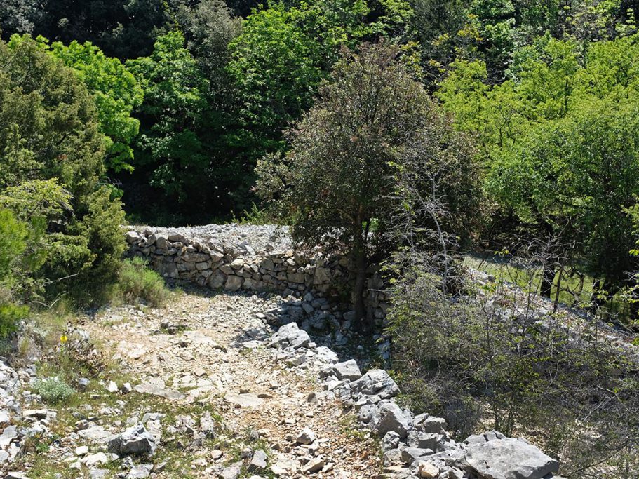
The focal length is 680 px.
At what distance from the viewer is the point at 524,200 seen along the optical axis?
16.8 meters

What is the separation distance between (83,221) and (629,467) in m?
11.2

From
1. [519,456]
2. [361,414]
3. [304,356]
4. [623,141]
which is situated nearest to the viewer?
[519,456]

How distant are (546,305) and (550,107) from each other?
805 centimetres

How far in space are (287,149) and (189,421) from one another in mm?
18338

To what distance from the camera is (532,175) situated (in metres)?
16.2

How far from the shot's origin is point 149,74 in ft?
92.8

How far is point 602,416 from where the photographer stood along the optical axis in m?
9.38

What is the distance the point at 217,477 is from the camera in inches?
327

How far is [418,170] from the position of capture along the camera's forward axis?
44.7ft

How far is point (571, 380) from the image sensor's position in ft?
33.4

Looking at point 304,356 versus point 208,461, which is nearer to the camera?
point 208,461

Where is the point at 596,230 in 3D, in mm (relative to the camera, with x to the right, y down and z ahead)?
(6387, -210, 15663)

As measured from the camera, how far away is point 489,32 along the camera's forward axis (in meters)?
31.4

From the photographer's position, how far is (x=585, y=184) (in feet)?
50.5

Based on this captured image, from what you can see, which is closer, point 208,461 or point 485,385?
point 208,461

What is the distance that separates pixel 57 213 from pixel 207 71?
54.6 ft

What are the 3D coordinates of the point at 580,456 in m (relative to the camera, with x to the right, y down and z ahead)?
(3.48, 2.90, 9.06)

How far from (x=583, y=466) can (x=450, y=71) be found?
60.8ft

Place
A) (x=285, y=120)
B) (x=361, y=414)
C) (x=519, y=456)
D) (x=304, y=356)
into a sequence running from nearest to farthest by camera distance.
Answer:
(x=519, y=456), (x=361, y=414), (x=304, y=356), (x=285, y=120)

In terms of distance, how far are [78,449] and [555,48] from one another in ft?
59.4

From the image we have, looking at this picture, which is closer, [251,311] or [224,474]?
[224,474]

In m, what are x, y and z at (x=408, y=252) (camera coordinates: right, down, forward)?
(1.73, 0.26, 13.24)
